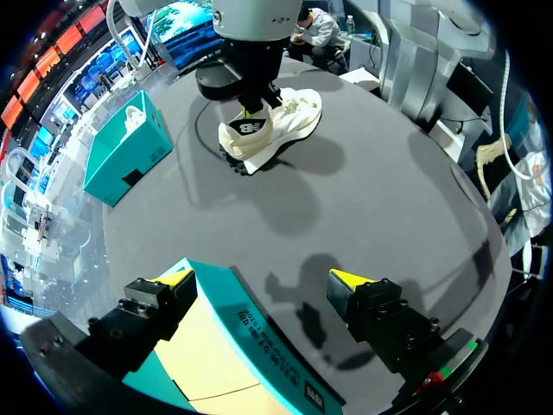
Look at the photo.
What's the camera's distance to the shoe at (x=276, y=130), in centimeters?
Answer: Somewhere near 34.0 centimeters.
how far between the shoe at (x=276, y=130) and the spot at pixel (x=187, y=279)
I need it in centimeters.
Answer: Best guess: 32.1 centimeters.
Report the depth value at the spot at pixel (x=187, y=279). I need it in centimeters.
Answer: It's about 8.9 centimeters away.
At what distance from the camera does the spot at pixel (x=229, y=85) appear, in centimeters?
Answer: Looks like 18.5 centimeters.
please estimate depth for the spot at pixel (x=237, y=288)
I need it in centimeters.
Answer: Estimated at 27.0 centimeters.
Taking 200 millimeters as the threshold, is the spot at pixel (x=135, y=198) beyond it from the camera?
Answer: Yes.
